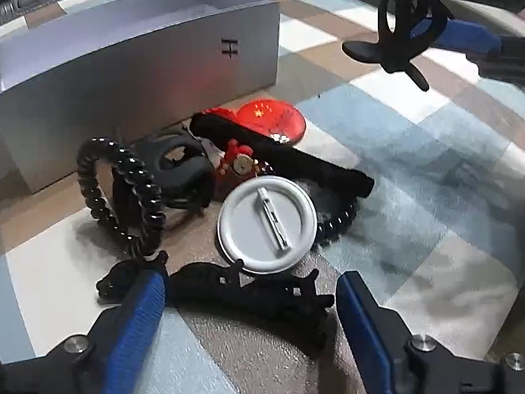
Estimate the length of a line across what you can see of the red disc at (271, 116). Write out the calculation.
Actual size ~ 4.0 cm
Endpoints: (244, 105), (304, 131)
Apparent size = sqrt((304 - 244)**2 + (131 - 105)**2) = 65 px
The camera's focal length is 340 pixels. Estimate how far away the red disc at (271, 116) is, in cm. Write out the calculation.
Distance = focal length * actual size / apparent size = 340 * 4.0 / 65 = 20.9 cm
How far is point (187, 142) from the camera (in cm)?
14.6
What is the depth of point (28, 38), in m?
0.181
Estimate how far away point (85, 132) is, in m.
0.165
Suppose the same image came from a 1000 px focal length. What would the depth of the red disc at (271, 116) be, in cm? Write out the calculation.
Distance = focal length * actual size / apparent size = 1000 * 4.0 / 65 = 61.5 cm
